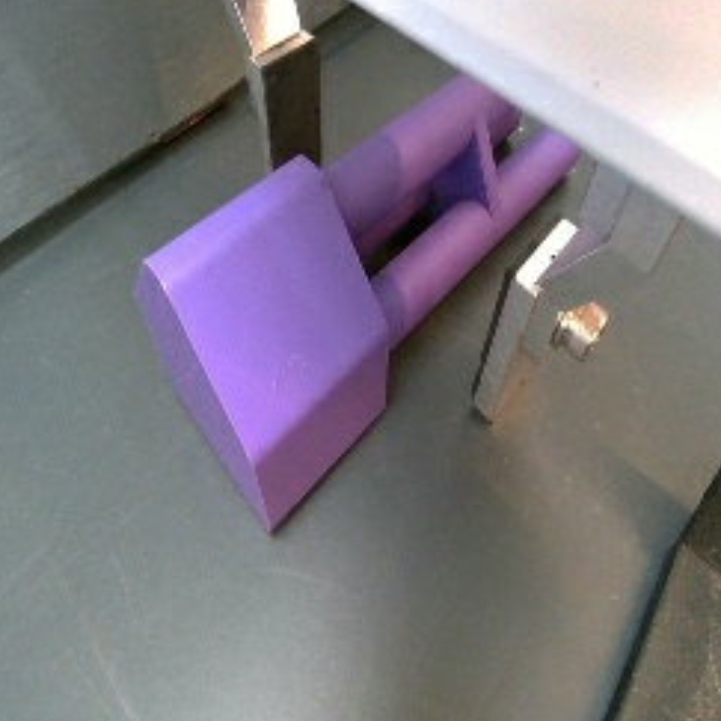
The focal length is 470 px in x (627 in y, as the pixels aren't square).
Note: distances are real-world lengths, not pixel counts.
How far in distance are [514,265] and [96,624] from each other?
120mm

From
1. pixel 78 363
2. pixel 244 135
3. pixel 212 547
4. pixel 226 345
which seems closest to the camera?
pixel 226 345

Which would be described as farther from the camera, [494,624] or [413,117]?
[413,117]

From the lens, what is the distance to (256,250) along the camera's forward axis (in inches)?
3.81

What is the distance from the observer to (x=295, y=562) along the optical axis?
113 millimetres

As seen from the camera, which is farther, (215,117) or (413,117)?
(215,117)

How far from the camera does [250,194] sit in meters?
0.10

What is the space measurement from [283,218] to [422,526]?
6.5 cm

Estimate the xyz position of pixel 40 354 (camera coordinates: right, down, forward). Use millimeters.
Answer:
(-104, -1, 148)

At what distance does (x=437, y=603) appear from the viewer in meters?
0.11

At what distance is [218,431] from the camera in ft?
0.35

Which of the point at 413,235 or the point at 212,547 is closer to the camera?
the point at 212,547

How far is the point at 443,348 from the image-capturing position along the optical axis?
143 millimetres

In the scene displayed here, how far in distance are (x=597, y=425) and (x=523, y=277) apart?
1.67 inches

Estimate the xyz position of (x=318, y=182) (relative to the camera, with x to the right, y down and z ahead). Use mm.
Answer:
(-9, -30, 104)

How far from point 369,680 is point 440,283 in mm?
81

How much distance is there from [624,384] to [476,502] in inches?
2.11

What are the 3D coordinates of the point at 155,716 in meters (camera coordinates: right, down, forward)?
(-0.044, 0.058, 0.098)

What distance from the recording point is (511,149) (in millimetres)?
190

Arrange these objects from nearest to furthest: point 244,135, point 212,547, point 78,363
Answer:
point 212,547 < point 78,363 < point 244,135

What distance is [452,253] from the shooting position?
0.453 ft

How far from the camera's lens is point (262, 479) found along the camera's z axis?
9.9 centimetres

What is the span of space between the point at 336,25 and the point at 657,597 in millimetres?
232
